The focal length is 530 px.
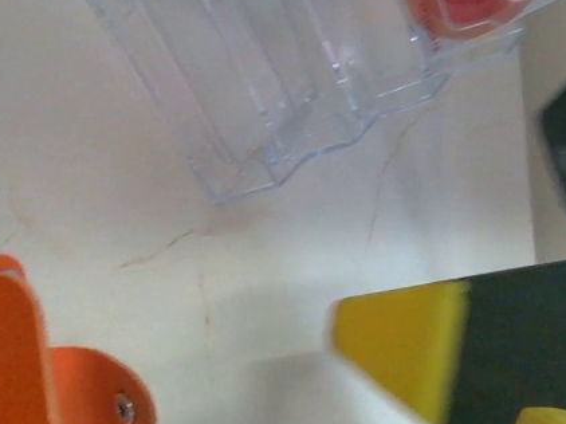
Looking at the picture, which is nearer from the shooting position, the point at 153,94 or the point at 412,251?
the point at 153,94

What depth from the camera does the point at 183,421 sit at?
0.625 feet

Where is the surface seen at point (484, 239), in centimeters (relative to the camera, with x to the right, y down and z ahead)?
(16.5, 2.3, 44.7)

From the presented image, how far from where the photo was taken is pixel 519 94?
56.0 cm

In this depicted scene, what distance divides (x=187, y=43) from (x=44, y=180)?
3.35 inches

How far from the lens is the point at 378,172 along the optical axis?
321 millimetres

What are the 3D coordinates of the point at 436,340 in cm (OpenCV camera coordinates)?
(3.5, 2.9, 12.3)

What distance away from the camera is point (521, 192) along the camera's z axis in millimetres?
534

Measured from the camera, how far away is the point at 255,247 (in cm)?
23.1

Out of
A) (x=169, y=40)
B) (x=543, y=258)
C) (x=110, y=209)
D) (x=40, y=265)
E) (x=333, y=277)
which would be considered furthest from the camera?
(x=543, y=258)

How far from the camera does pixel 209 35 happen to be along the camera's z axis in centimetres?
22.1

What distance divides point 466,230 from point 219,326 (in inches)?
10.57

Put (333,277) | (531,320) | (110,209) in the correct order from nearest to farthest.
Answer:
1. (531,320)
2. (110,209)
3. (333,277)

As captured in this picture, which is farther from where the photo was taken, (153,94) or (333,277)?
(333,277)

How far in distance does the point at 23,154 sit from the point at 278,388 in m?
0.146

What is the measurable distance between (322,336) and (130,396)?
134 millimetres

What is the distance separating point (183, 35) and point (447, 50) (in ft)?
0.346

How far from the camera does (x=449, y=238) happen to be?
1.287 feet

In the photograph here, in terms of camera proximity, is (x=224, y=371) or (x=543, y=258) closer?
(x=224, y=371)

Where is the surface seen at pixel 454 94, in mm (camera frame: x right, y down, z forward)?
(130, -90, 422)

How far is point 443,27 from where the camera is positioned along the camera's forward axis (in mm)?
213

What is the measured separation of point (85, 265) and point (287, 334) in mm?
108

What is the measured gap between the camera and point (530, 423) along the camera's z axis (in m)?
0.089
